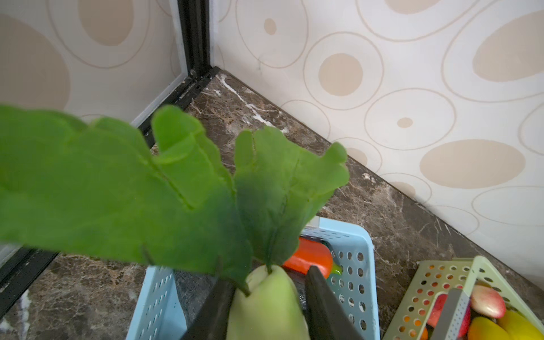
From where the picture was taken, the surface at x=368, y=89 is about 25.7 cm away.
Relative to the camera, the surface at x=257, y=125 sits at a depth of 30.8 cm.
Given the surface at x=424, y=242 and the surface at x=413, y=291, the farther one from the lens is the surface at x=424, y=242.
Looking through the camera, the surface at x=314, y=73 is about 27.3 cm away.
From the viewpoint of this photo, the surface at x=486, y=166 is 26.3 cm away.
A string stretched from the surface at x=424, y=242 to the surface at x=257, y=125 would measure 34.4 cm.
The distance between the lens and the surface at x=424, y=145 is 28.1 cm.
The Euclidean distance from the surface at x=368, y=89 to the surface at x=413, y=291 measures 28.1 cm.
